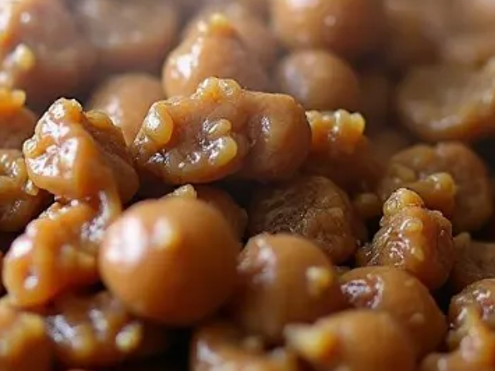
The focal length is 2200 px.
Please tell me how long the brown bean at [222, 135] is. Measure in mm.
Looks like 16 mm.
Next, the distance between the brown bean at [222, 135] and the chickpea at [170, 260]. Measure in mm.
Approximately 19 mm.
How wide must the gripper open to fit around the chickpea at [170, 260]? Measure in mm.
Around 11 mm, I'd say.
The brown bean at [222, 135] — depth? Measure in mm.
The brown bean at [222, 135] sits about 193 mm away.
